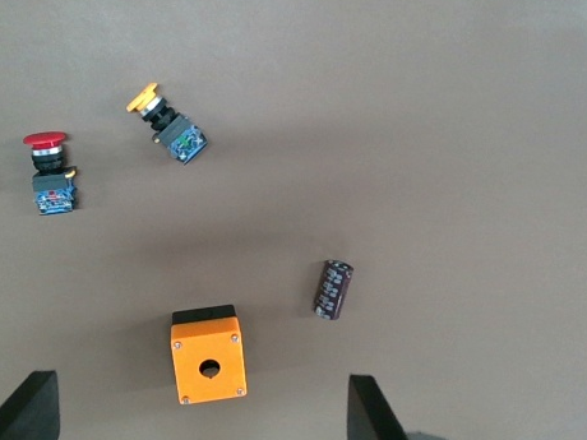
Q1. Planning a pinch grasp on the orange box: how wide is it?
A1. 7.2 centimetres.

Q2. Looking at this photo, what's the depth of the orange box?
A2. 51.0 centimetres.

